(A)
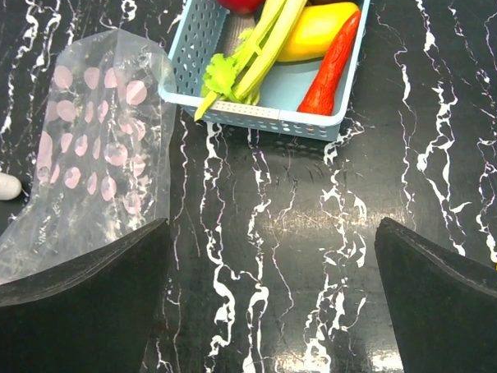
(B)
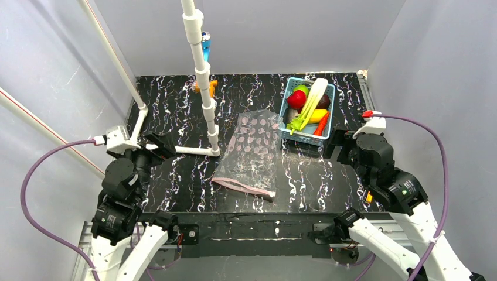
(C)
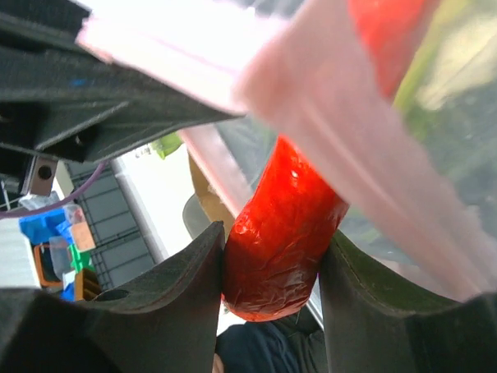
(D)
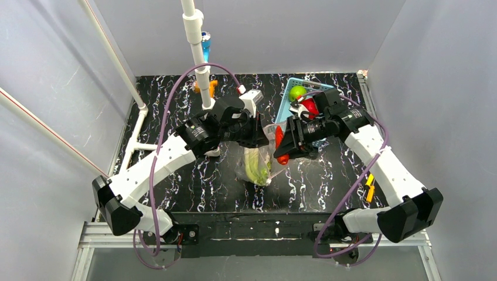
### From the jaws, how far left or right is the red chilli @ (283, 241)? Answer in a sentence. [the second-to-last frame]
Seen from the wrist camera, the red chilli @ (283, 241) is offset from the fingertips by 3 millimeters right.

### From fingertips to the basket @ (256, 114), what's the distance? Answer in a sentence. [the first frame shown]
Measured from the fingertips, the basket @ (256, 114) is 235 millimeters away.

